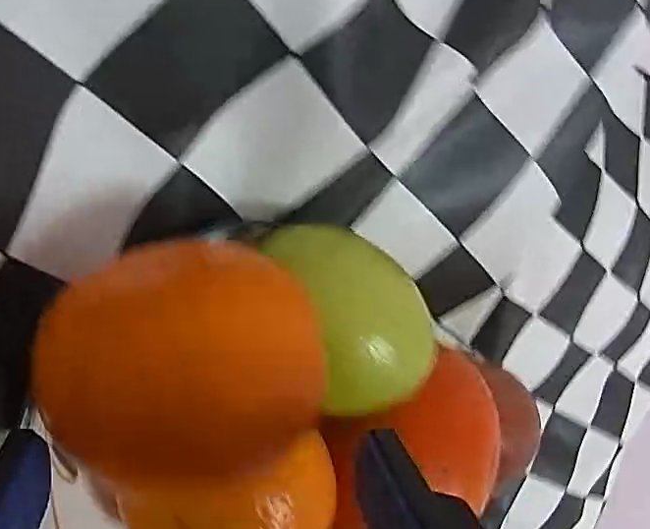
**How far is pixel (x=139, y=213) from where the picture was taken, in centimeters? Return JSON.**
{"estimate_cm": 14.8}

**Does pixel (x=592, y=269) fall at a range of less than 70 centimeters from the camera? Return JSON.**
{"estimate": true}

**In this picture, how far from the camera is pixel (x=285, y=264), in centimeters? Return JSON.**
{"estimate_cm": 15.4}

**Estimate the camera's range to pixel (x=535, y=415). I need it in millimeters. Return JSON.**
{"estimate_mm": 255}

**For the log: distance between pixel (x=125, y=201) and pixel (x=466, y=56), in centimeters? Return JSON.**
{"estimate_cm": 11.9}

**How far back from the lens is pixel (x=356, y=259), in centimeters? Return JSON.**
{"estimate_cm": 15.7}

